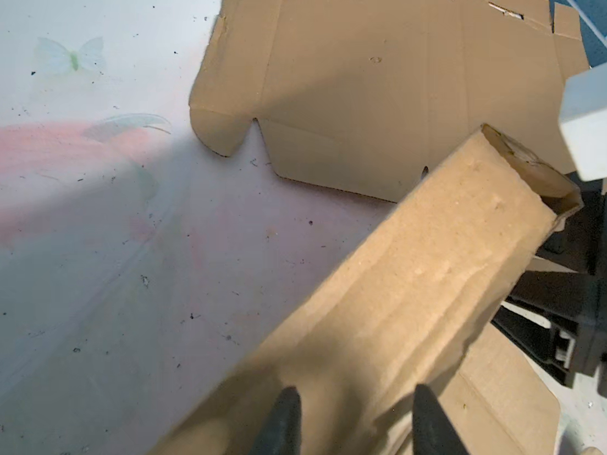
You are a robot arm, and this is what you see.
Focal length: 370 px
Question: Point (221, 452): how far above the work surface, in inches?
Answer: 6.3 in

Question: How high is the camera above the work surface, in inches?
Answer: 10.6 in

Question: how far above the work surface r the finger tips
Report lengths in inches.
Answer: 6.6 in

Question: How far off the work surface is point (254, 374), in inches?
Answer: 6.3 in

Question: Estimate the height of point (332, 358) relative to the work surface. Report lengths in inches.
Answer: 6.2 in

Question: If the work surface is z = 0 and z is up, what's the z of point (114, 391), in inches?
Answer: 0.0 in

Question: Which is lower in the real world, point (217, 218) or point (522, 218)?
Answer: point (217, 218)

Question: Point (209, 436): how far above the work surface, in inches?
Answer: 6.3 in

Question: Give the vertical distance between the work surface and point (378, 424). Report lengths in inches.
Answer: 6.1 in

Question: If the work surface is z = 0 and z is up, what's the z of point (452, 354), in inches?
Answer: 6.1 in

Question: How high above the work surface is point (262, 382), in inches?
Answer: 6.3 in

